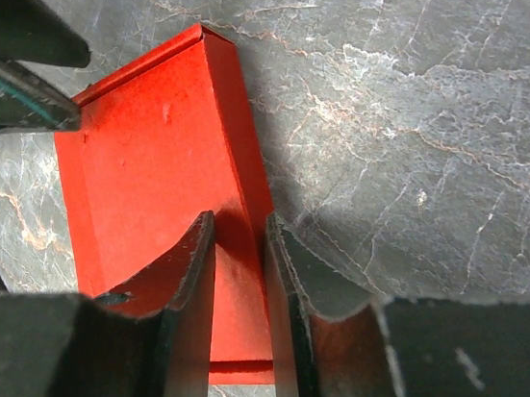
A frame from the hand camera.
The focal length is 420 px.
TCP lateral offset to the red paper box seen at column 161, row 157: left 32 mm
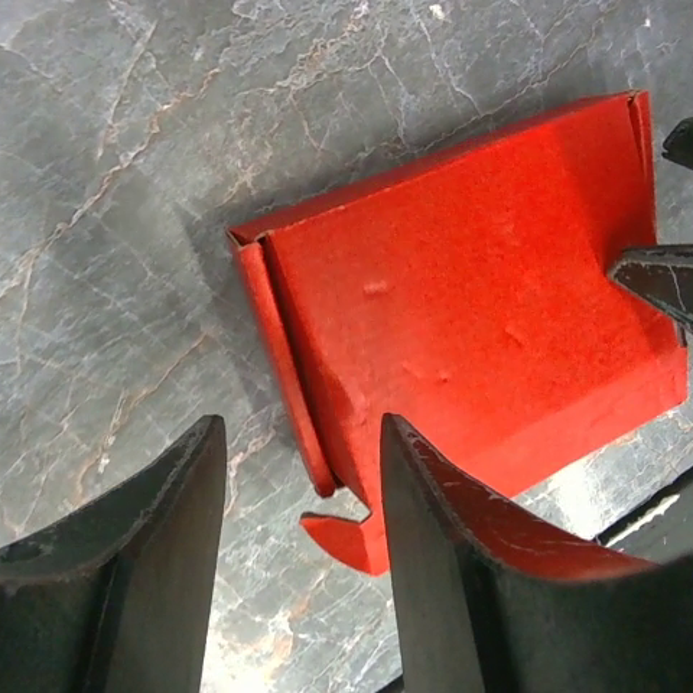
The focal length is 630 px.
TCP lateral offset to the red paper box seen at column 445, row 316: right 39 mm
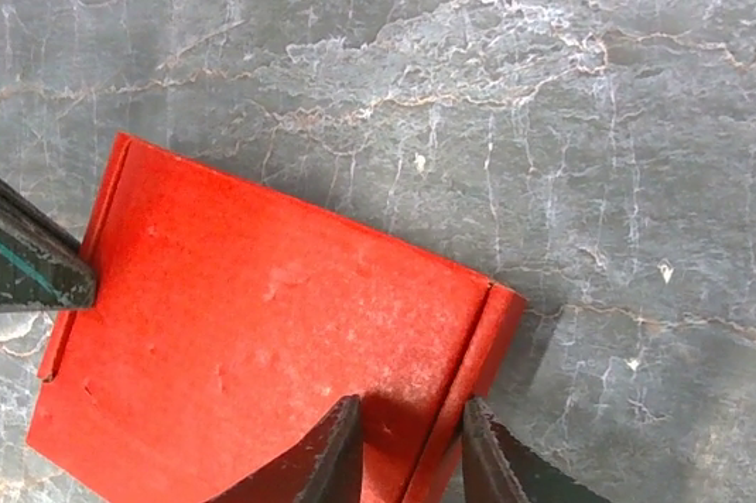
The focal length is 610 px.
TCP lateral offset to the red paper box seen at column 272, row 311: left 37 mm
